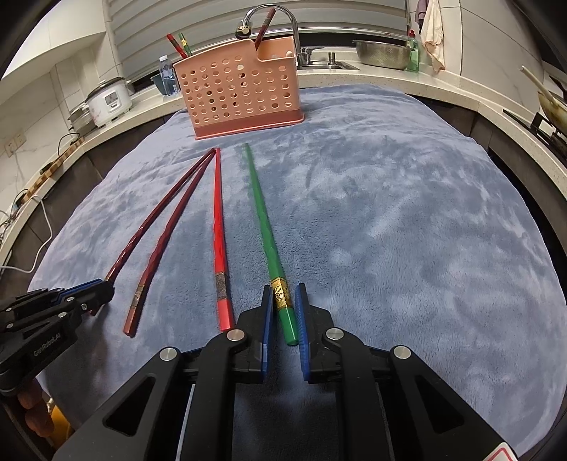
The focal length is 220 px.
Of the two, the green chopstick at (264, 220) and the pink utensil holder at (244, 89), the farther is the pink utensil holder.
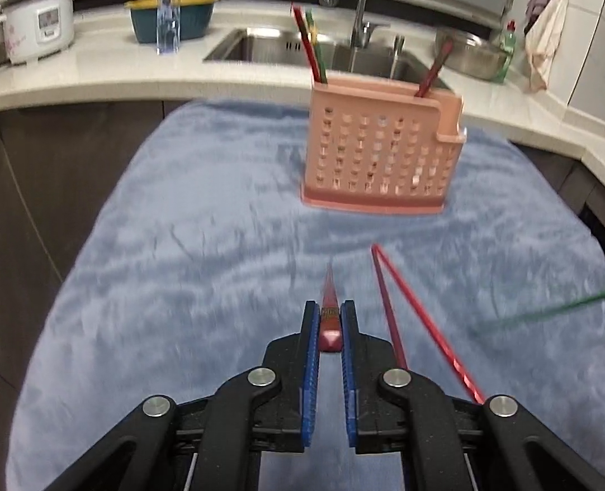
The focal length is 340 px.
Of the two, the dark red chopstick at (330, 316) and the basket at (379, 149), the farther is the basket.
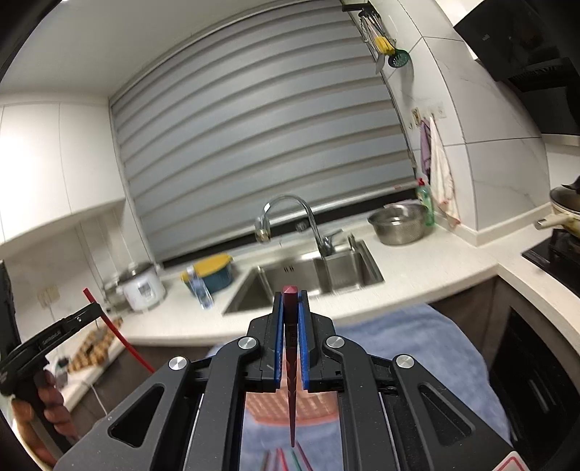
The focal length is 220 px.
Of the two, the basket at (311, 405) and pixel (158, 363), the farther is pixel (158, 363).
